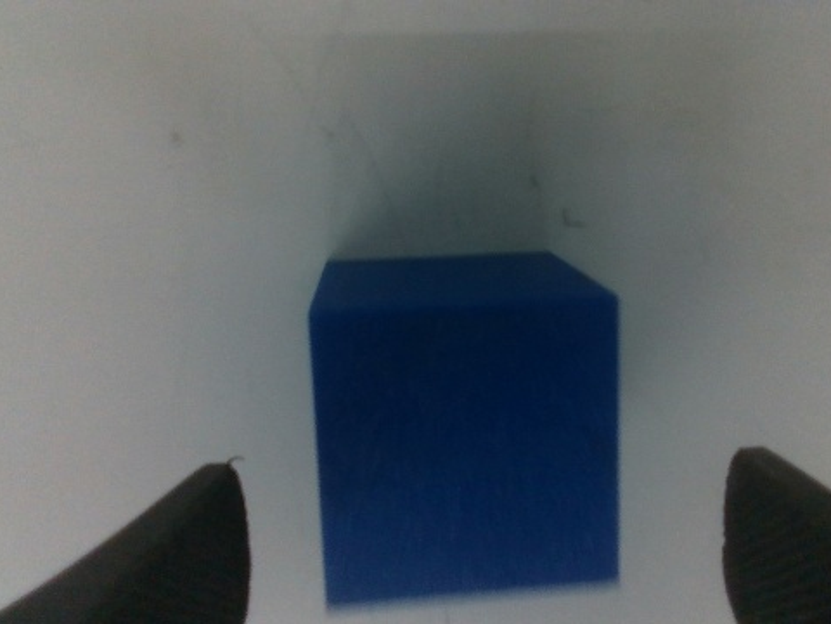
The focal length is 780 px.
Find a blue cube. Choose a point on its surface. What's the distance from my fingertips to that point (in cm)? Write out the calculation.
Where the fingertips would meet: pixel (493, 504), depth ≈ 11.9 cm
Blue cube: pixel (464, 425), depth ≈ 11.7 cm
Ahead = object depth - fingertip depth = 11.7 - 11.9 = -0.2 cm
Right of the fingertips ≈ -0.4 cm
Down from the fingertips ≈ -1.2 cm
Straight-line distance = √(ahead² + right² + down²) = √((-0.2)² + (-0.4)² + (-1.2)²) = 1.3 cm
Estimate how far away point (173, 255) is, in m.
0.16
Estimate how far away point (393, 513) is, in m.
0.12
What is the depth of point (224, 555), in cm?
10.7
